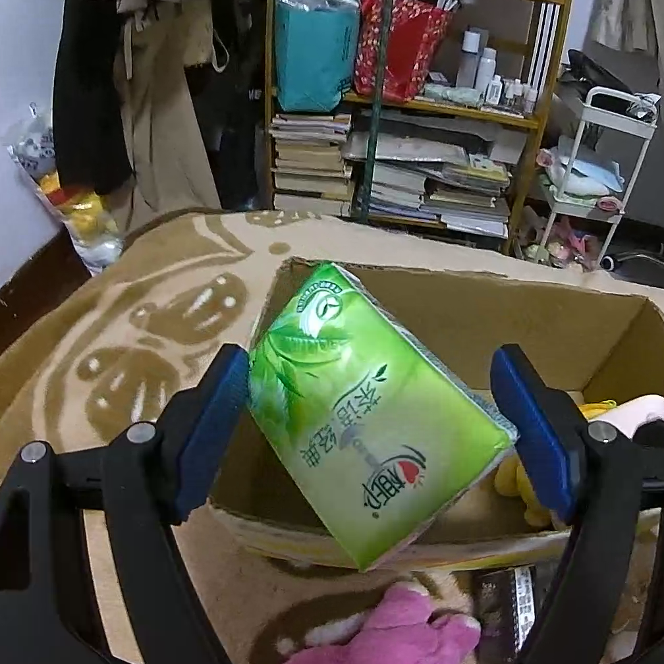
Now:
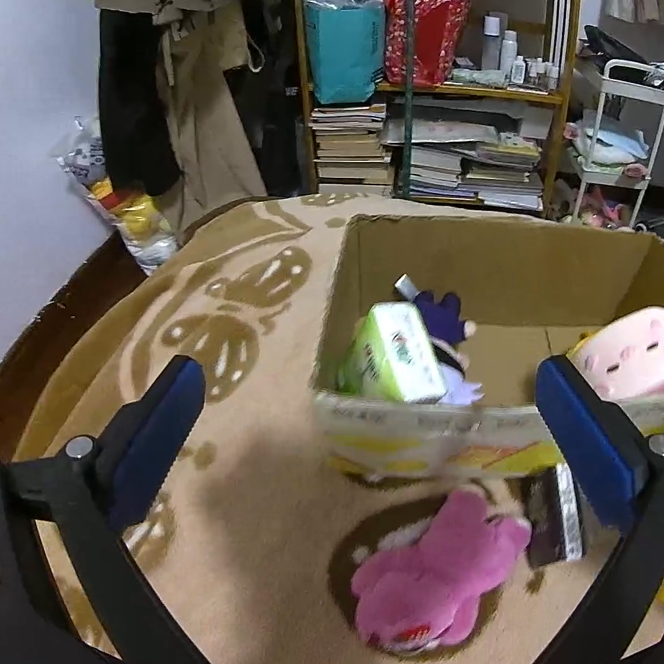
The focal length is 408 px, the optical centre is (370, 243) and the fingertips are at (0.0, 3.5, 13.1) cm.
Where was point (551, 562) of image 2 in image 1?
out of view
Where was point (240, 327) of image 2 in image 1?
[161, 366]
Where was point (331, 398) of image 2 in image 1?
[234, 516]
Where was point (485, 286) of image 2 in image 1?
[438, 338]
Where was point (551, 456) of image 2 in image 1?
[508, 560]
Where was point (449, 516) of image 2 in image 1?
[385, 618]
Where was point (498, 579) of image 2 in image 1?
out of view
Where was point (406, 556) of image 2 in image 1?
[335, 658]
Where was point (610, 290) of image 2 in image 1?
[587, 355]
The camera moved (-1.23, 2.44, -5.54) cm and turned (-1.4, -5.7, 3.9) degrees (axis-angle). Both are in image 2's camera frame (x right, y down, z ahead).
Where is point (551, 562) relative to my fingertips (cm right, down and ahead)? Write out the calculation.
Same point in image 1: out of view, so can't triangulate
Depth by eye ~ 16.1 cm
Right of the camera ~ 10.4 cm
Down from the camera ~ 18.3 cm
From the fingertips = (right, down, depth) - fingertips = (10.4, 18.3, 16.1) - (0.0, 3.5, 13.1) = (10.4, 14.8, 3.0) cm
Between the fingers? no
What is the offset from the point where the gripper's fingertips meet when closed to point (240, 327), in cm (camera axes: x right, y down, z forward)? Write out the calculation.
Same point in image 1: (161, 366)
Lens distortion: too large to triangulate
Depth by eye ~ 36.4 cm
Right of the camera ~ -12.2 cm
Down from the camera ~ 7.9 cm
From the fingertips = (right, down, depth) - fingertips = (-12.2, 7.9, 36.4) - (0.0, 3.5, 13.1) = (-12.2, 4.4, 23.3) cm
Between the fingers? no
